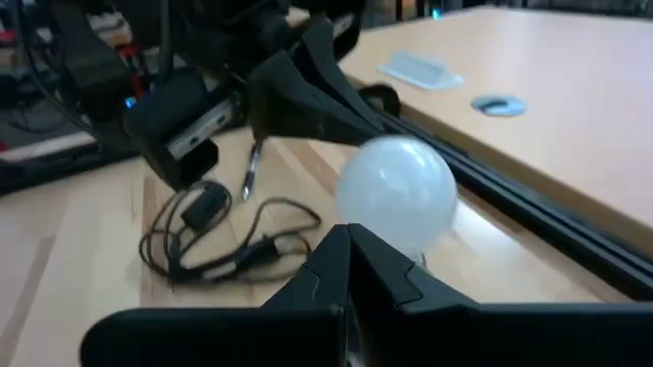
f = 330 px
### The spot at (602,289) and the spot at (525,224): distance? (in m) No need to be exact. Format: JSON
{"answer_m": 0.07}

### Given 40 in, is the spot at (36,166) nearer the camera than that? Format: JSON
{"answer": true}

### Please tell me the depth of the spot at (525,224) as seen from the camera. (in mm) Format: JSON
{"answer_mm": 301}

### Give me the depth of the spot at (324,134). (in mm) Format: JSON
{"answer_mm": 200}

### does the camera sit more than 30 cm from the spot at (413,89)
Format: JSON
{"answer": true}

